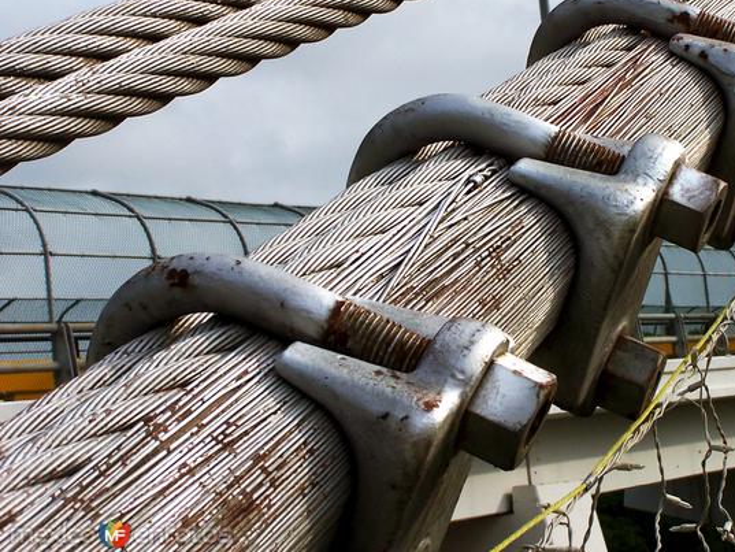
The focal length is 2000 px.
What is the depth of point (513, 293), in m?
1.024
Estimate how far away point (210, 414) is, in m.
0.880
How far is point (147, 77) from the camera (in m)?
1.207
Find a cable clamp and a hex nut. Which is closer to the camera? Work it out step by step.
Cable clamp: at (597, 221), depth: about 105.2 cm
Hex nut: at (507, 411), depth: about 92.3 cm
Depths: 92.3 < 105.2
Closer: hex nut
